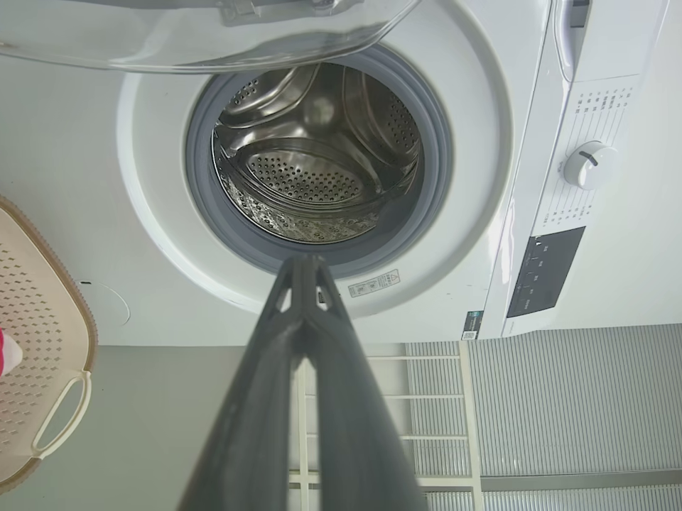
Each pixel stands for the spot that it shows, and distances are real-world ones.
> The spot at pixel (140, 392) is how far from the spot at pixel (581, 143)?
~97.0 centimeters.
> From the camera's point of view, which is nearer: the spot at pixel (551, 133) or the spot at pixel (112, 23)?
The spot at pixel (112, 23).
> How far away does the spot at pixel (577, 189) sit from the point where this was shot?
~46.3 centimeters.
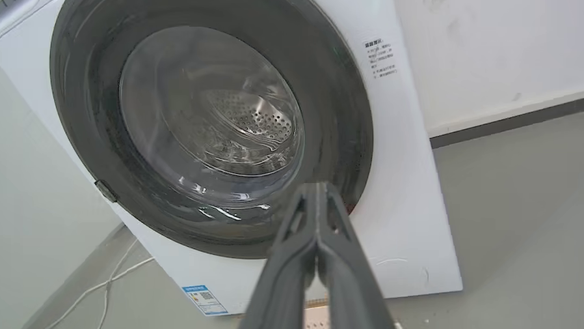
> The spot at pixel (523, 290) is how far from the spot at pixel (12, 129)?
~156.1 centimeters.
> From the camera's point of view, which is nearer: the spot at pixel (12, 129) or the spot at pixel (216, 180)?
The spot at pixel (216, 180).
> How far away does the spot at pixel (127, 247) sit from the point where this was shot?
~139.2 centimeters.
